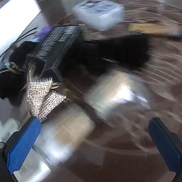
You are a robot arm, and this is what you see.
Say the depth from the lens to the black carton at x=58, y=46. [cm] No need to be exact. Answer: 16 centimetres
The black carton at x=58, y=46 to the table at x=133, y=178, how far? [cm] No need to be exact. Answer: 18 centimetres
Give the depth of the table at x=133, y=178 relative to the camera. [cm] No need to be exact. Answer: 10 centimetres
